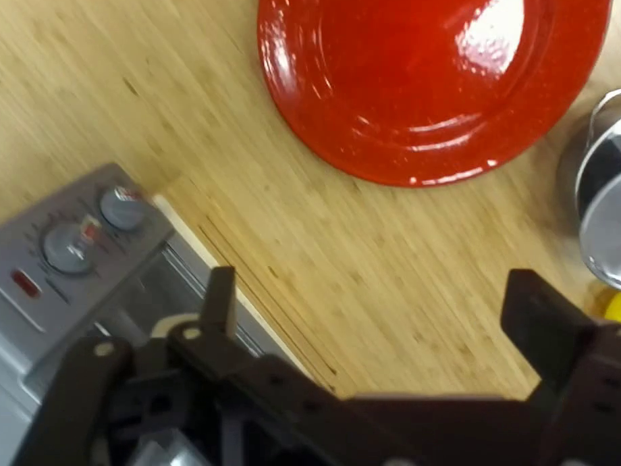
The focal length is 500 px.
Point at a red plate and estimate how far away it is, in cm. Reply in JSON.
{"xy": [426, 71], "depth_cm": 41.0}
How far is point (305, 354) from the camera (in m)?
0.520
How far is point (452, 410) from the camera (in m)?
0.094
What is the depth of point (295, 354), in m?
0.536
